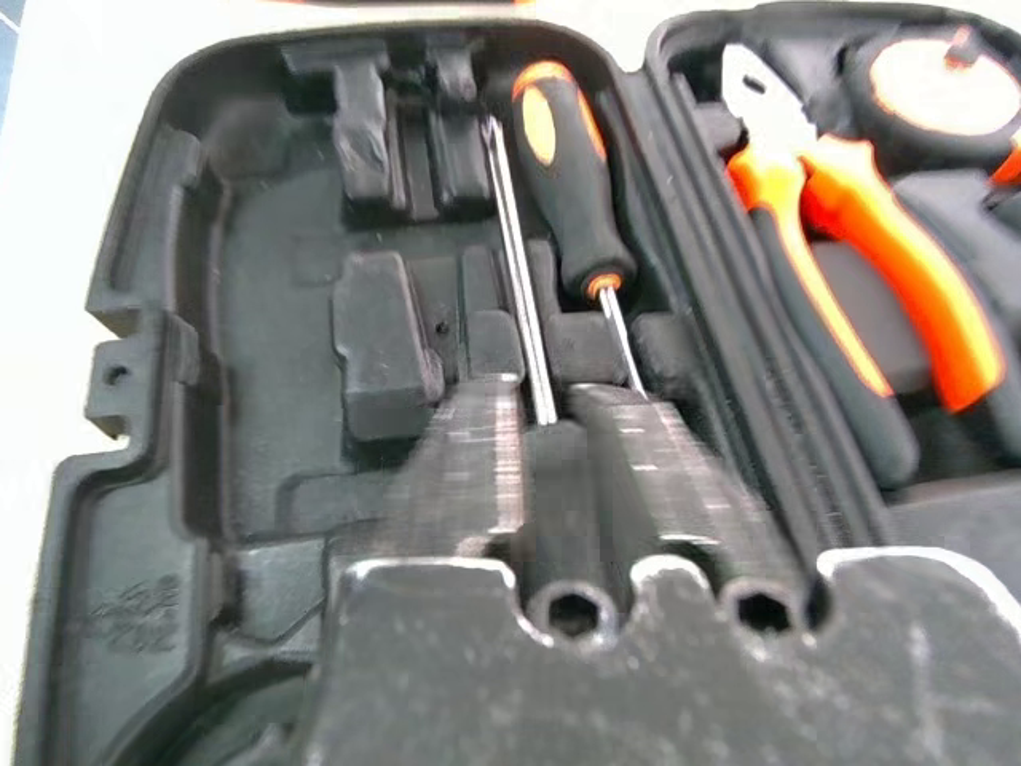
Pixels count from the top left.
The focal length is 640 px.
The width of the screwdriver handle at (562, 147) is 2.2 centimetres.
